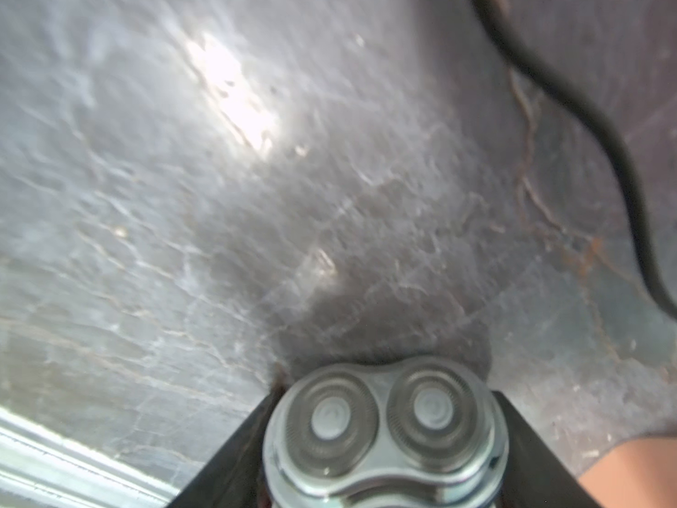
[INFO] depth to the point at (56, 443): 0.120 m.
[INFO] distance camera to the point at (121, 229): 0.068 m.
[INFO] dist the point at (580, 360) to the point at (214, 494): 0.100 m.
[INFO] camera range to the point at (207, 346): 0.087 m.
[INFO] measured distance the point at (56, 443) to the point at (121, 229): 0.097 m.
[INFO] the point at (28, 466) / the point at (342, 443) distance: 0.133 m.
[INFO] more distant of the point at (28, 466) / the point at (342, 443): The point at (28, 466).
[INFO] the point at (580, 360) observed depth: 0.086 m.
